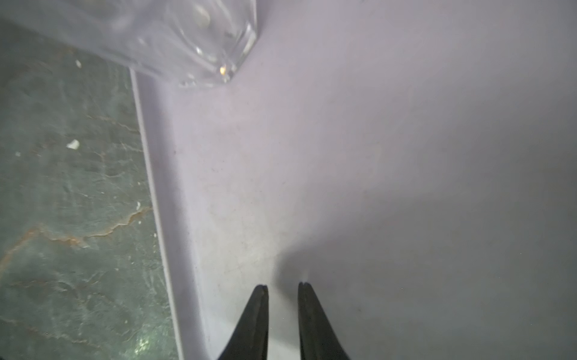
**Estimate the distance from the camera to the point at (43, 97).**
about 155 mm

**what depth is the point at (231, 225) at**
about 114 mm

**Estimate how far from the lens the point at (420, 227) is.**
about 90 mm

